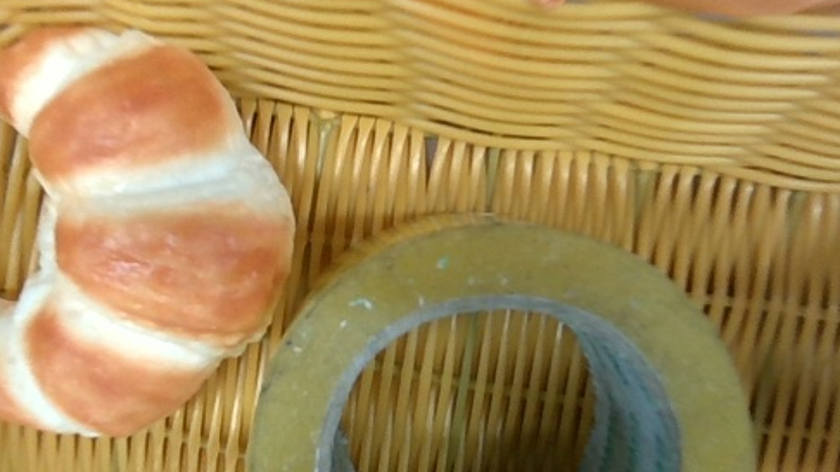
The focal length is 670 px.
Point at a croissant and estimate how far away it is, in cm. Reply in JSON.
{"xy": [165, 236], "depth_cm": 13.9}
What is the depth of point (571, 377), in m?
0.193
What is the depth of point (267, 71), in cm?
17.0
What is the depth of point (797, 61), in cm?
13.5
